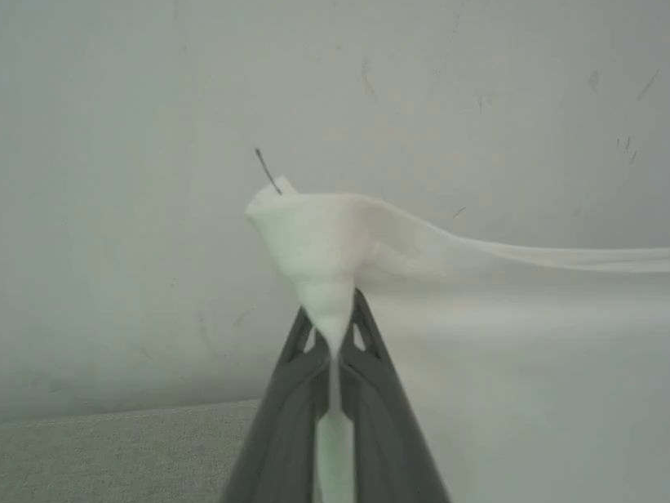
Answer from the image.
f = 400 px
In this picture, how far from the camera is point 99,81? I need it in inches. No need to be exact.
roughly 10 in
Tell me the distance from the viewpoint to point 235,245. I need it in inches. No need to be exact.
roughly 14 in
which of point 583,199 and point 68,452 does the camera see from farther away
point 583,199
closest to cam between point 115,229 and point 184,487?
point 184,487
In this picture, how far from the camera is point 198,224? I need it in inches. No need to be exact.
roughly 13 in
